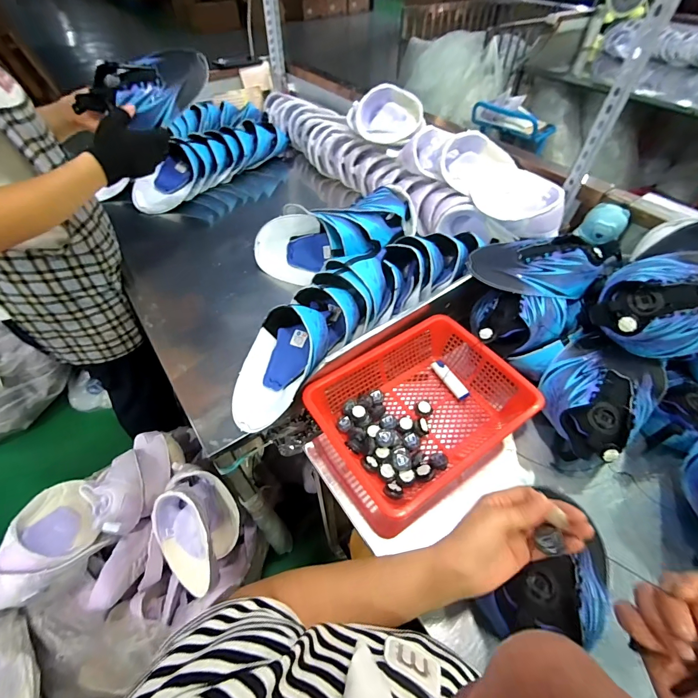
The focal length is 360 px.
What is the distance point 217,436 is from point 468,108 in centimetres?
224.0

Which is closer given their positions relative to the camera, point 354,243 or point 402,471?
point 402,471

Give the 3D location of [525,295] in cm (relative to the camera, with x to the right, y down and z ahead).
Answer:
(29.7, -9.0, 60.2)

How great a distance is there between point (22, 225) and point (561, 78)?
93.57 inches

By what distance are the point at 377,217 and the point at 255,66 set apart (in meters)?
0.998

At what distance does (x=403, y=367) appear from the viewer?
0.633 metres

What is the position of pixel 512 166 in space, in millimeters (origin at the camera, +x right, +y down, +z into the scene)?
(354, -396, 775)

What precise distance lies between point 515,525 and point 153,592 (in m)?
0.792

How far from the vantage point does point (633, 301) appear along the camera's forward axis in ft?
1.665

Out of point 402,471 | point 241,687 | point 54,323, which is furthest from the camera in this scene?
point 54,323

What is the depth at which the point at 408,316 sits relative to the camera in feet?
2.045

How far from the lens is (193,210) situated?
3.373 feet

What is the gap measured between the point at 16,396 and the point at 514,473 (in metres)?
1.634

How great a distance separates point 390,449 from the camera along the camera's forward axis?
1.754 feet

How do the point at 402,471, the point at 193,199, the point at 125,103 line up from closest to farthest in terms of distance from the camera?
the point at 402,471 → the point at 125,103 → the point at 193,199

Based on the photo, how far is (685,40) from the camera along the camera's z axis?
179.0 centimetres

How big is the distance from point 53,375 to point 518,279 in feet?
5.165

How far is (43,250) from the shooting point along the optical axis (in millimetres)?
622

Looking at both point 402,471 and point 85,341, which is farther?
point 85,341

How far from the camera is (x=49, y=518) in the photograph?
684 mm

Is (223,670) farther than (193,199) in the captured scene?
No

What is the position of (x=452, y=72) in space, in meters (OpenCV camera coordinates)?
(0.581, -1.561, 2.014)

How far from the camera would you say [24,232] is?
577 millimetres
